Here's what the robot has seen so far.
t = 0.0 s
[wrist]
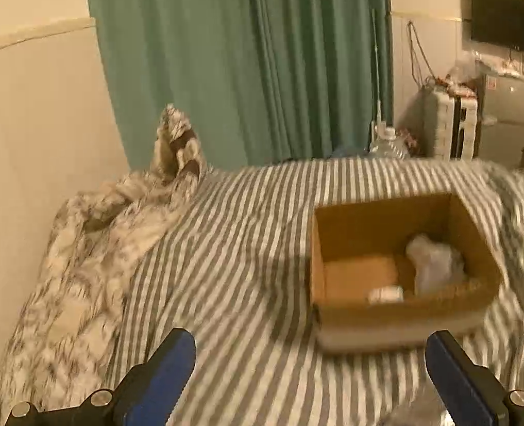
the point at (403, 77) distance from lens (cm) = 192.2
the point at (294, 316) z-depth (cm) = 39.7
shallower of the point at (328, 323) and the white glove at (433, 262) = point at (328, 323)
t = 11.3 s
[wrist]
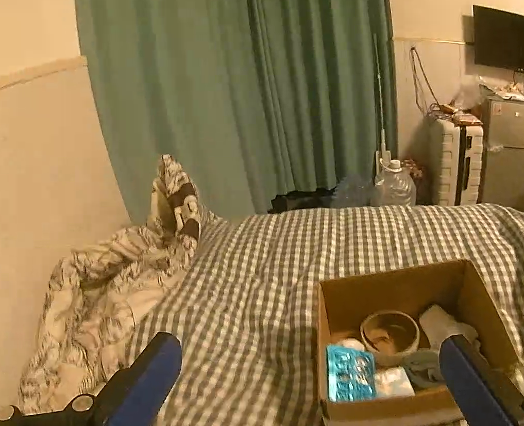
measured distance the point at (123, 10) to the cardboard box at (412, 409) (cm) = 118.0
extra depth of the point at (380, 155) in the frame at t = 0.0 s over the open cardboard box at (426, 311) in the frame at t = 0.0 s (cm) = 131.3
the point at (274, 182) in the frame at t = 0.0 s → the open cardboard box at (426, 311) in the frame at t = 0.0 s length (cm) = 48.8
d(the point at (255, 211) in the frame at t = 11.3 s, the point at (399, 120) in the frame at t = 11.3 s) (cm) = 118.6
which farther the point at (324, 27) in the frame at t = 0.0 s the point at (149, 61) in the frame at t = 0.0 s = point at (324, 27) in the frame at t = 0.0 s
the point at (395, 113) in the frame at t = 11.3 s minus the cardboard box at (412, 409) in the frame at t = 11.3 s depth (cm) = 174.4
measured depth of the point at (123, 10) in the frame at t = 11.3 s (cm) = 79.5
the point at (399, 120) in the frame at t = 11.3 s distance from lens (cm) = 200.6
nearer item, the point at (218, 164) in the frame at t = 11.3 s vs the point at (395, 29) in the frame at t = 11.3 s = point at (218, 164) in the frame at t = 11.3 s
